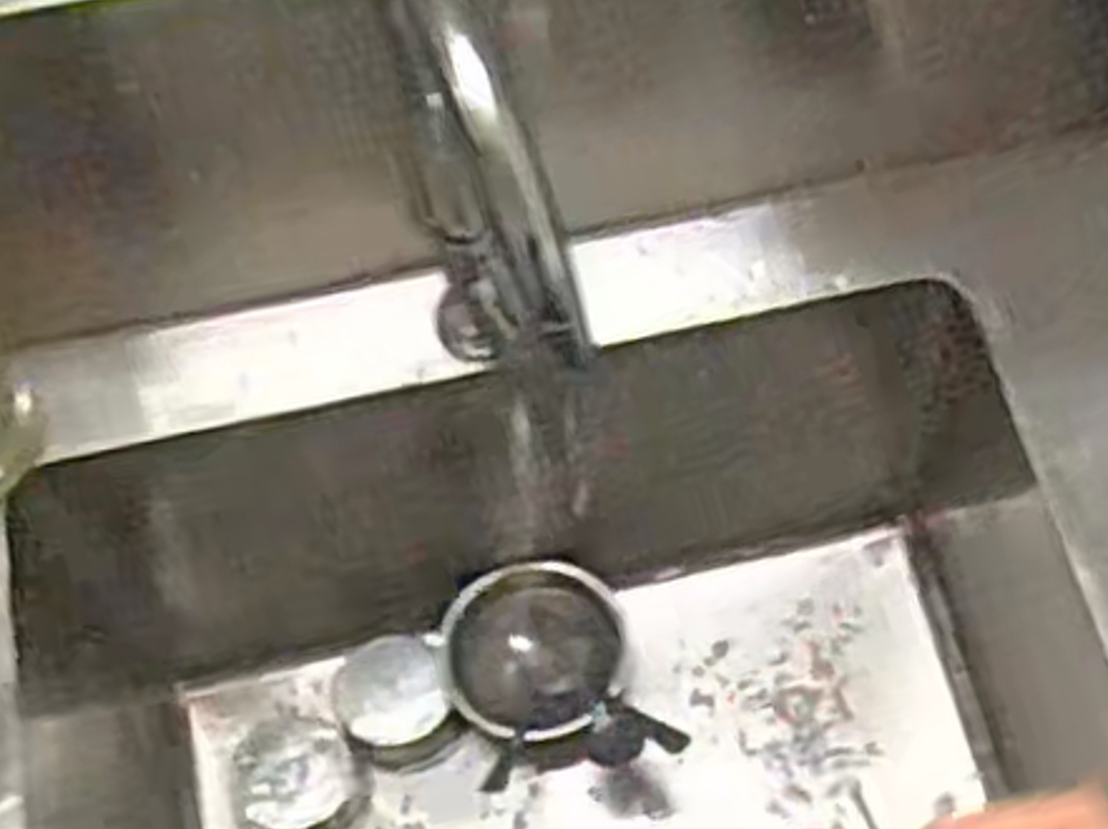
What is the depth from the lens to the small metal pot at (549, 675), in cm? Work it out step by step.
Edge pixels: (550, 559), (603, 767)
Physical size across the view ≈ 13.3 cm
Apparent size = √((603 − 550)² + (767 − 559)²) = 215 px
Focal length ≈ 1610 px
Depth = focal length × physical size / apparent size = 1610 × 13.3 / 215 = 99.6 cm
